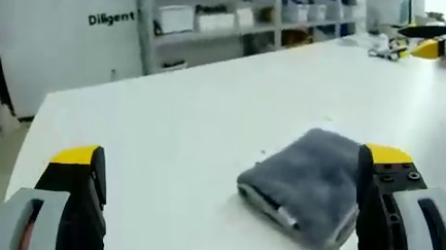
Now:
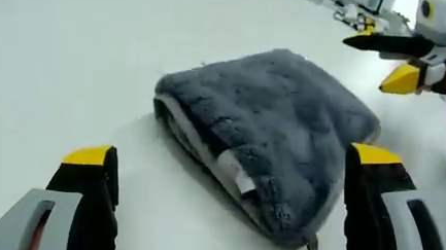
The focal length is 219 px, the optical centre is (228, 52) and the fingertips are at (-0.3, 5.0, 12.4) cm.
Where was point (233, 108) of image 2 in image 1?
[283, 183]
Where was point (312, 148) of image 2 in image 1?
[331, 196]
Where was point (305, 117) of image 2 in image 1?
[327, 177]
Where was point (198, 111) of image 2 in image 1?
[263, 189]
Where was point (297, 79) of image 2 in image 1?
[323, 154]
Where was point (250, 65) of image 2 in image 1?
[293, 152]
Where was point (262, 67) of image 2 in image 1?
[300, 152]
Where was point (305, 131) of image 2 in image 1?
[327, 186]
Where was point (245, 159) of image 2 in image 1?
[291, 209]
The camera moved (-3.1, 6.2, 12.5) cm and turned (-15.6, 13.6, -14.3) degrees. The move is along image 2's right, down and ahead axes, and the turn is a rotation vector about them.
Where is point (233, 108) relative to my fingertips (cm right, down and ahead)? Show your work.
Same point in image 1: (283, 183)
Lens distortion: too large to triangulate
Depth ≈ 14.9 cm
Right of the camera = (x - centre x) × depth / focal length = (233 - 228) × 14.9 / 219 = 0.3 cm
Down from the camera = (y - centre y) × depth / focal length = (108 - 52) × 14.9 / 219 = 3.8 cm
From the fingertips = (right, down, depth) - fingertips = (0.3, 3.8, 14.9) - (-0.3, 5.0, 12.4) = (0.6, -1.2, 2.5) cm
Between the fingers? no
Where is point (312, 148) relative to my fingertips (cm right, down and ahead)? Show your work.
Same point in image 1: (331, 196)
Lens distortion: too large to triangulate
Depth ≈ 14.7 cm
Right of the camera ≈ 6.4 cm
Down from the camera ≈ 7.3 cm
From the fingertips = (right, down, depth) - fingertips = (6.4, 7.3, 14.7) - (-0.3, 5.0, 12.4) = (6.7, 2.3, 2.3) cm
Between the fingers? no
